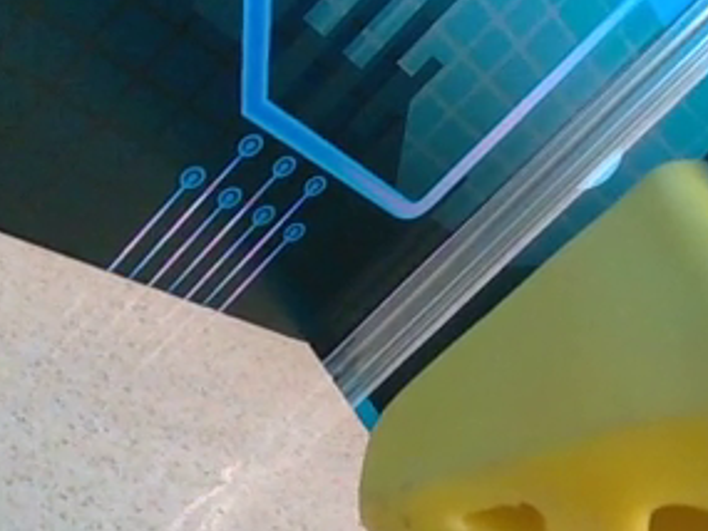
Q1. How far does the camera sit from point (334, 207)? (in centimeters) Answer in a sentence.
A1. I'd estimate 75.3 cm.

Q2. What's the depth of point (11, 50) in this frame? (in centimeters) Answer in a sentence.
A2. It's 54.1 cm away.

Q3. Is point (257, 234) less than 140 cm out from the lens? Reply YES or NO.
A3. YES

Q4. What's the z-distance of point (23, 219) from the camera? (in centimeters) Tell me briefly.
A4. Roughly 61.7 cm from the viewpoint.

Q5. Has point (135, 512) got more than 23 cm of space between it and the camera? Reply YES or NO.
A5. YES

